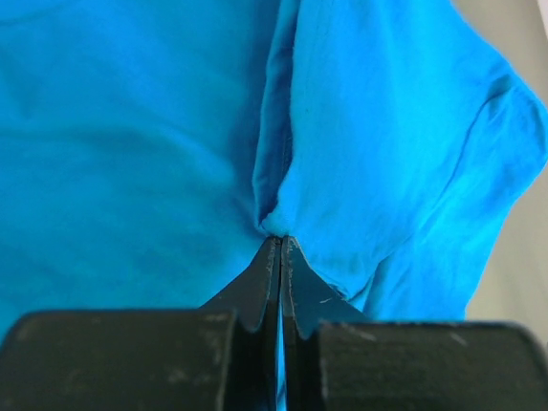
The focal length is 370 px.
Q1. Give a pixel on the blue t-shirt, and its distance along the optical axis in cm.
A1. [111, 140], 13.8 cm

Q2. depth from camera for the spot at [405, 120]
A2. 21.4 cm

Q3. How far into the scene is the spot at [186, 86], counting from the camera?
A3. 15.3 cm

